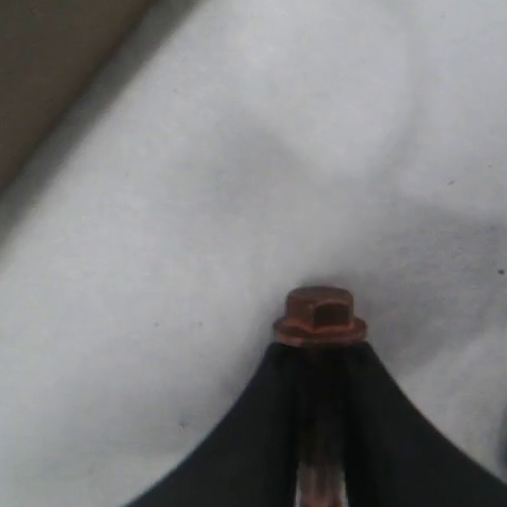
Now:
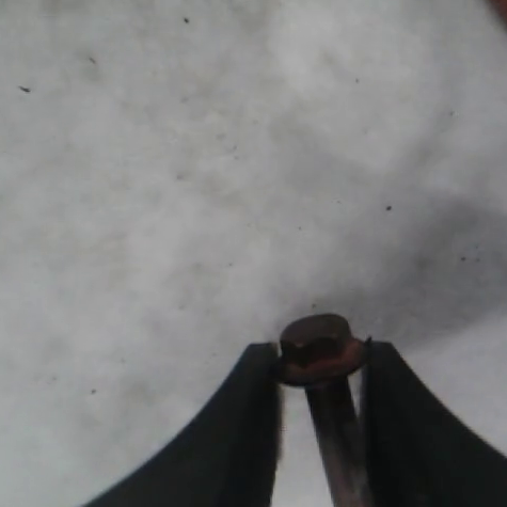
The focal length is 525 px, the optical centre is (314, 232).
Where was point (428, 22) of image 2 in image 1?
out of view
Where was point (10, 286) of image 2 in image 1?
out of view
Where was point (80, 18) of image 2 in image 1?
out of view
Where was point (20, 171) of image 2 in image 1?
out of view
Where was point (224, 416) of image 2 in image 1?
on the gripper
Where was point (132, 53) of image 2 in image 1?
out of view
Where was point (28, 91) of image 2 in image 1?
out of view
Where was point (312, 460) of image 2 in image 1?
out of view
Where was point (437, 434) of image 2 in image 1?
on the gripper
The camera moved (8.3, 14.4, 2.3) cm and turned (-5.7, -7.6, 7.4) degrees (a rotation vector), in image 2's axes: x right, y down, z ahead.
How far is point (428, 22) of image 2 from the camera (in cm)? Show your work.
In image 1: out of view, so can't triangulate
Depth by eye: about 12.9 cm
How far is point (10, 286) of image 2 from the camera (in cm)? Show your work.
In image 1: out of view, so can't triangulate
Depth by eye: about 13.7 cm
